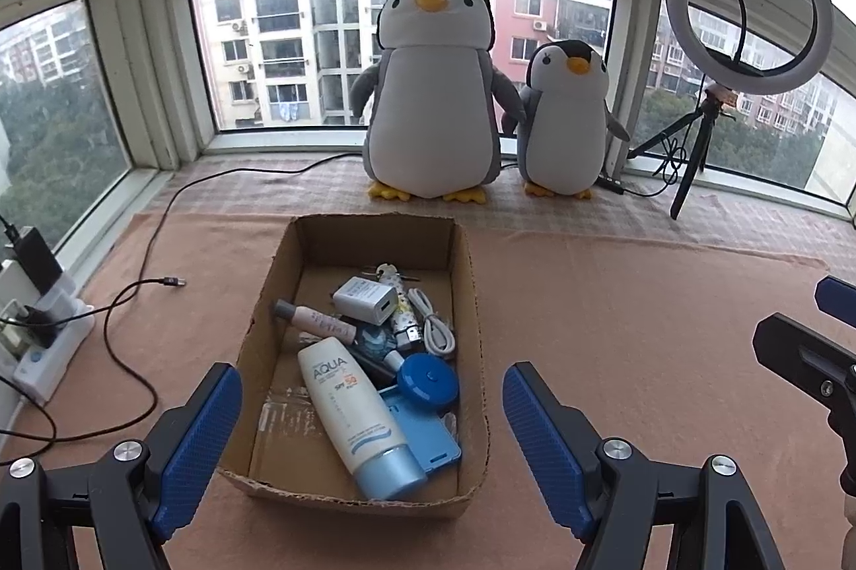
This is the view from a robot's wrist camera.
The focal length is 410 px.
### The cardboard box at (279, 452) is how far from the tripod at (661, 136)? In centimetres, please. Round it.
66 cm

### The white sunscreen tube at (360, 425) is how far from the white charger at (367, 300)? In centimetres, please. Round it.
11 cm

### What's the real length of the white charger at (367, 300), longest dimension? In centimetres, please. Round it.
5 cm

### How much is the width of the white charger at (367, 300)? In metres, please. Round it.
0.04 m

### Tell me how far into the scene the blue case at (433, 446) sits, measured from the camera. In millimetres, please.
269 mm

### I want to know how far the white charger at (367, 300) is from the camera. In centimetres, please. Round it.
34 cm

